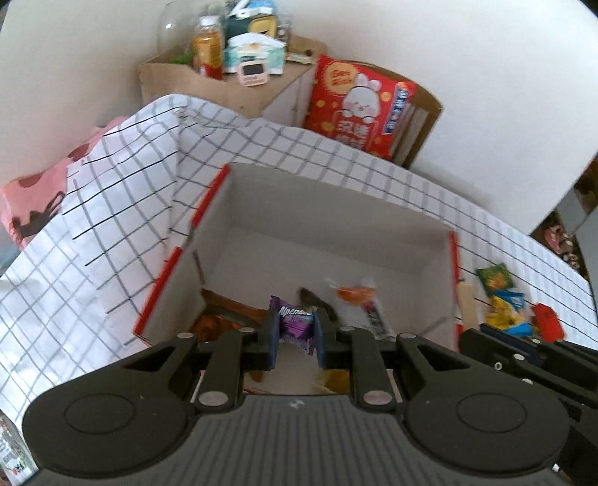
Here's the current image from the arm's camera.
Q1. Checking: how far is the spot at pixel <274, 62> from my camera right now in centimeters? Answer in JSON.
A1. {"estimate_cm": 59.4}

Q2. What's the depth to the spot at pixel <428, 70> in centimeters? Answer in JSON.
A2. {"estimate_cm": 78.0}

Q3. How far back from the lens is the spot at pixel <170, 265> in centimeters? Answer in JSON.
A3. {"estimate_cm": 21.8}

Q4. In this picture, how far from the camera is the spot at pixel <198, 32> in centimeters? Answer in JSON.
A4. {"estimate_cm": 42.4}

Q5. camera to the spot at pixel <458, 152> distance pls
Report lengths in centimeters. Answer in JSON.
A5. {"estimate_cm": 97.9}

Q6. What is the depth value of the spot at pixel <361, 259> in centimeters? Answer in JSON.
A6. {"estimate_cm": 36.7}

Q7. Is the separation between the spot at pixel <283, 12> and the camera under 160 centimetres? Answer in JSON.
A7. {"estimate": true}

